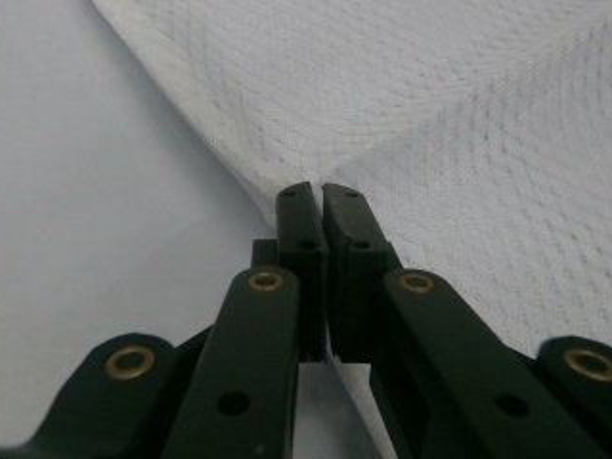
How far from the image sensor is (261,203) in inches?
4.30

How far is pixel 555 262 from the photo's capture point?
115mm

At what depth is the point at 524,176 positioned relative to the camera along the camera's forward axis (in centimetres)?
12.8

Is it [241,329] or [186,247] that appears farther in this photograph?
[186,247]

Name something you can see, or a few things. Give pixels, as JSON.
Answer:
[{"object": "mesh", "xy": [496, 173]}]

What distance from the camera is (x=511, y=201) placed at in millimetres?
123

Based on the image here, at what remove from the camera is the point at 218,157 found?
0.385ft

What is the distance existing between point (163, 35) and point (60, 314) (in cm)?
9.6

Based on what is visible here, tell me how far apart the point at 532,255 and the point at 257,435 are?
0.319 feet

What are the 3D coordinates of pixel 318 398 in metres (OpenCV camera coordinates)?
(0.003, 0.039, 0.095)

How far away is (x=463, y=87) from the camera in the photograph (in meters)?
0.14

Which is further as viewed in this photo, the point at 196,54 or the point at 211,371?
the point at 196,54

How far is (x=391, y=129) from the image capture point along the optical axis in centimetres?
12.5

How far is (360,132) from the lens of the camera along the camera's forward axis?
4.87 inches

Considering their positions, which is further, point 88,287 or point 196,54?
point 196,54

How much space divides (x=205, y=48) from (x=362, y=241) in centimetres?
9.2

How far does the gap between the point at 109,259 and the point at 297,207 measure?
56 millimetres

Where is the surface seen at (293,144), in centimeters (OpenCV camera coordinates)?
(-0.4, -2.5, 12.0)
